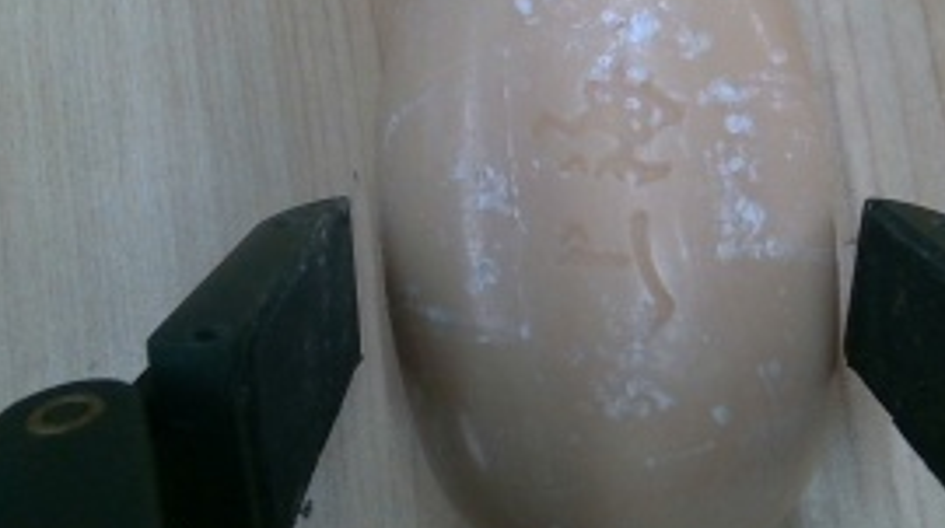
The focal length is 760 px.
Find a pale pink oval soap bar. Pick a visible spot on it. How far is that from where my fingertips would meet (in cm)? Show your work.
Where the fingertips would meet: pixel (604, 253), depth: about 11.2 cm
Pale pink oval soap bar: pixel (610, 145), depth: about 7.6 cm
Ahead = object depth - fingertip depth = 7.6 - 11.2 = -3.6 cm
Right of the fingertips: about -0.2 cm
Down from the fingertips: about -1.3 cm
Distance = sqrt(ahead^2 + right^2 + down^2) = sqrt((-3.6)^2 + (-0.2)^2 + (-1.3)^2) = 3.8 cm
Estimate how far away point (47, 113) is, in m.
0.119
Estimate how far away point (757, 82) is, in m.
0.079
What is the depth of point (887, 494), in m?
0.110
